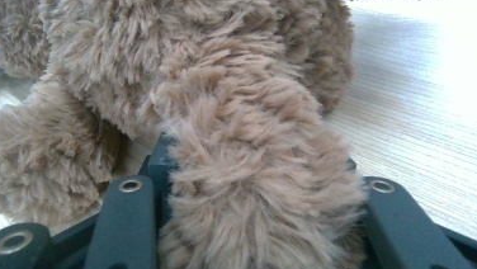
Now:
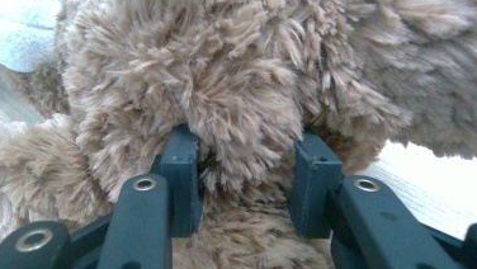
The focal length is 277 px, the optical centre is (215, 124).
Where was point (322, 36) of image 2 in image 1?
out of view
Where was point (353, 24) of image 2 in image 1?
out of view
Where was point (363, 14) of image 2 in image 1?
out of view
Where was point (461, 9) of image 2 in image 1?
out of view
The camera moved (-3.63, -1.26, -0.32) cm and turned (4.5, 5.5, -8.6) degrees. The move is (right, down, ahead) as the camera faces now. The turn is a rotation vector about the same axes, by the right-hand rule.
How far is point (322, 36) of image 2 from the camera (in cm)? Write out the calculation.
Match in image 1: out of view, so can't triangulate
Depth ≈ 7.8 cm
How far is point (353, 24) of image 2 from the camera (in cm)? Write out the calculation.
Match in image 1: out of view, so can't triangulate
Depth ≈ 7.6 cm
